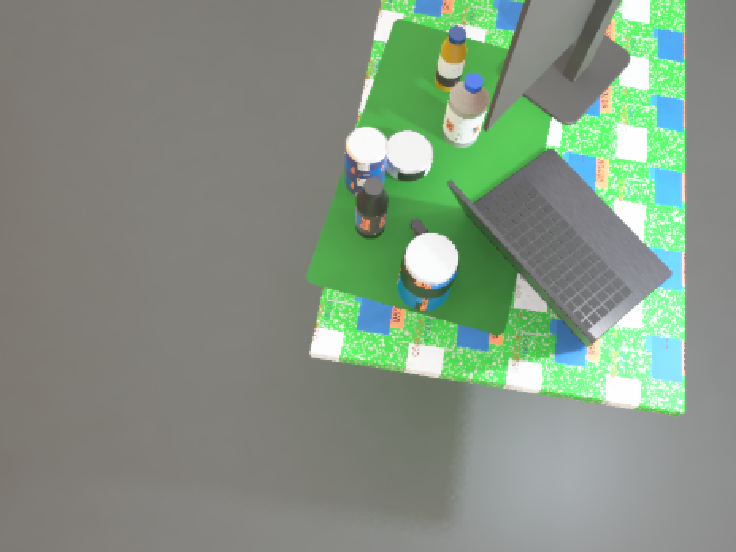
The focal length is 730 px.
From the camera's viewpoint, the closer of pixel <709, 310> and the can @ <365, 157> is the can @ <365, 157>.
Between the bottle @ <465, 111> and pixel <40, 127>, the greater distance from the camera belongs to pixel <40, 127>.
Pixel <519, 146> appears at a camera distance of 4.2 feet.
